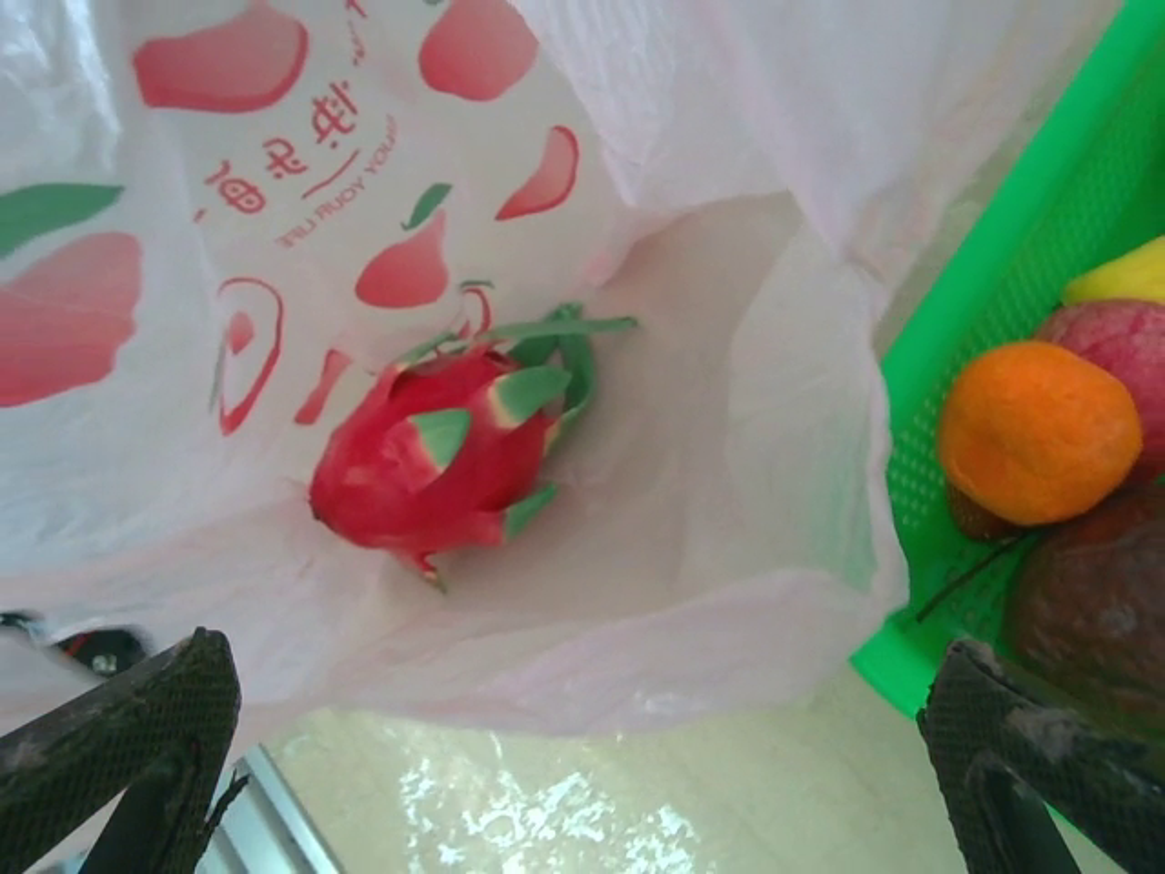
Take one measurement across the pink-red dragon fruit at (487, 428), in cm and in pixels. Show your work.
Actual size: about 8.8 cm
Opposite edges: (382, 374), (544, 458)
Size in the image = sqrt((544 - 382)^2 + (458 - 374)^2) = 182 px
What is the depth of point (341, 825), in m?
0.360
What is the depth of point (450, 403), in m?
0.325
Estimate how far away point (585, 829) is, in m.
0.318
